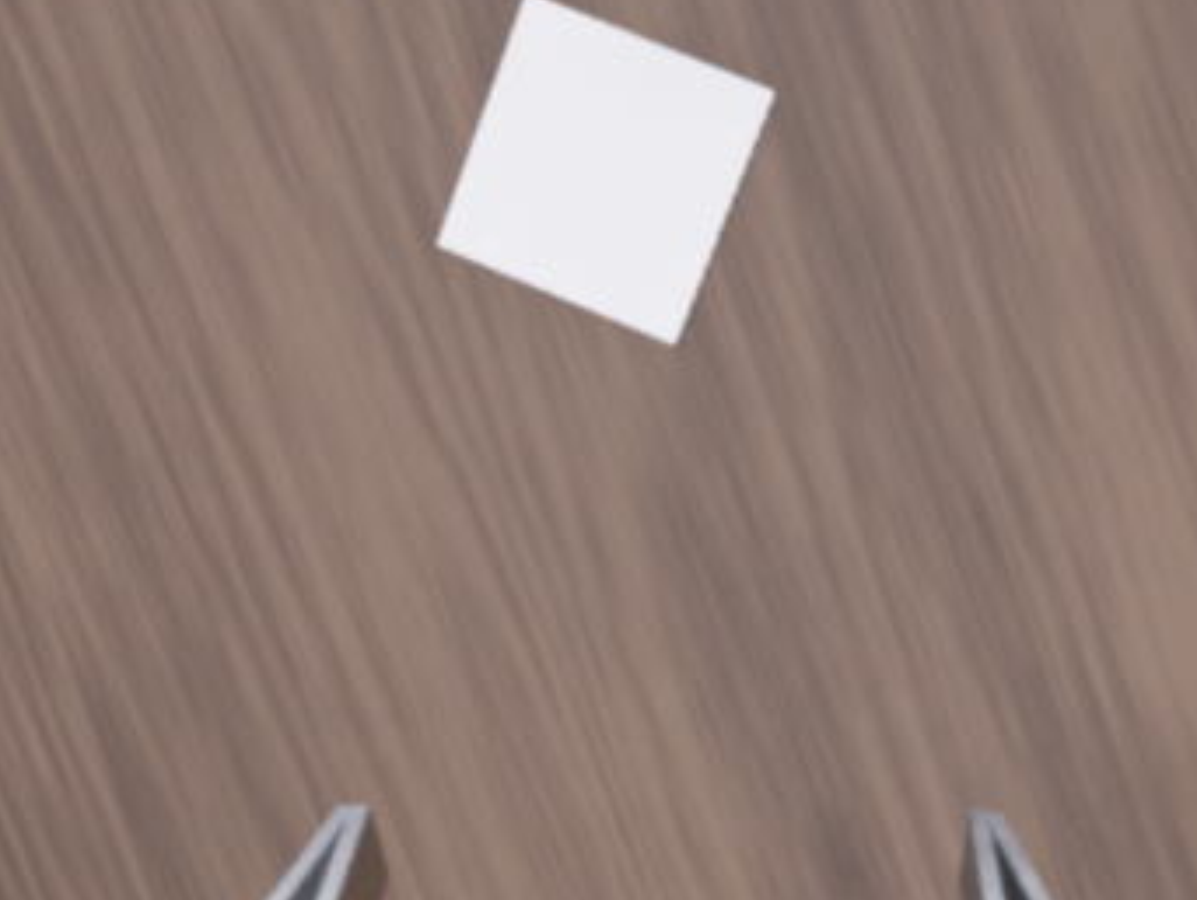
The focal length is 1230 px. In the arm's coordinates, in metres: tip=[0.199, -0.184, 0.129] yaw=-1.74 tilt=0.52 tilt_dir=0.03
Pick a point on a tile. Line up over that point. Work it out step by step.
Tile: at (603, 169)
Going straight down, the gripper lands at: (822, 503)
Gap right in the picture ≈ -0.060 m
Gap up in the picture ≈ 0.092 m
Picture right, in the arm's axes = (cos(yaw), sin(yaw)) = (cos(-1.74), sin(-1.74)) = (-0.168, -0.986)
Picture up, in the arm's axes = (-sin(yaw), cos(yaw)) = (0.986, -0.168)
Move = gap right × picture right + gap up × picture up = -0.060 × (-0.168, -0.986) + 0.092 × (0.986, -0.168) = (0.101, 0.044) m
New position = tip + move = (0.199, -0.184) + (0.101, 0.044) = (0.300, -0.140) m
Distance to move = √(0.101² + 0.044²) = 0.110 m
Lined up before moving (within 0.02 m)? 0.110 ≥ 0.02, so no
